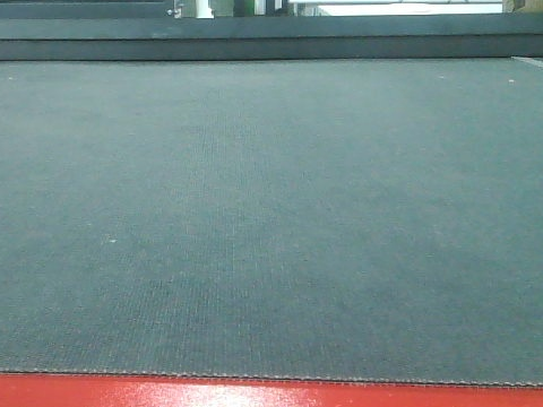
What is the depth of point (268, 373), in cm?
27.1
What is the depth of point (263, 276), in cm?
35.6
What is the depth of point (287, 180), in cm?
51.0
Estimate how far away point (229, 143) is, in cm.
62.8
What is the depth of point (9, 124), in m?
0.70
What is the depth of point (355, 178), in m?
0.51
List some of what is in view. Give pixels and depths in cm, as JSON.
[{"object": "dark metal frame rack", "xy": [170, 7], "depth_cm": 181.1}, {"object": "dark grey stacked boards", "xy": [421, 35], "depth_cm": 105.1}, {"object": "dark grey carpet mat", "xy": [379, 219], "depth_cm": 42.9}]
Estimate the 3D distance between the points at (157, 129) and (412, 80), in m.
0.46
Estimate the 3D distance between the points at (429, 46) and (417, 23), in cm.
5.0
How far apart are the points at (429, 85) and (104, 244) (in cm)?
65.6
